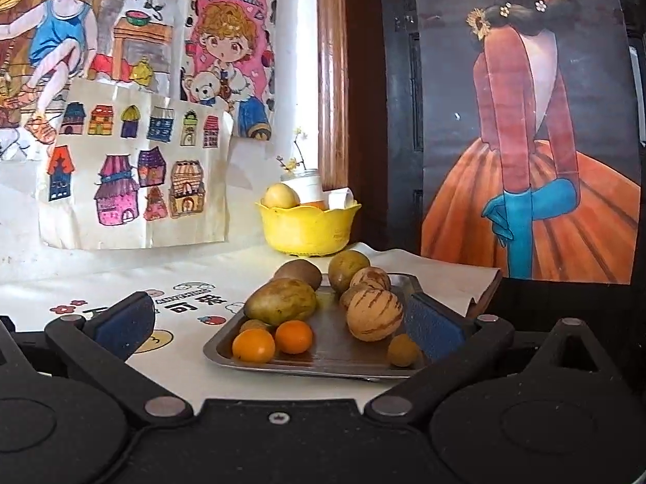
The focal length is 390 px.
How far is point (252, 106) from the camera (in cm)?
80.4
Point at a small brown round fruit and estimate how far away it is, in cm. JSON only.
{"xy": [373, 313], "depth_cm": 32.8}
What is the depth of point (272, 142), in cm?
85.7
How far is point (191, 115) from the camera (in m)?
0.680
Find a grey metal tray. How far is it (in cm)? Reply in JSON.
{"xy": [336, 353], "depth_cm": 32.2}
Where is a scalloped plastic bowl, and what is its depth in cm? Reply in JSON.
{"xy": [302, 229], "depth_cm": 69.7}
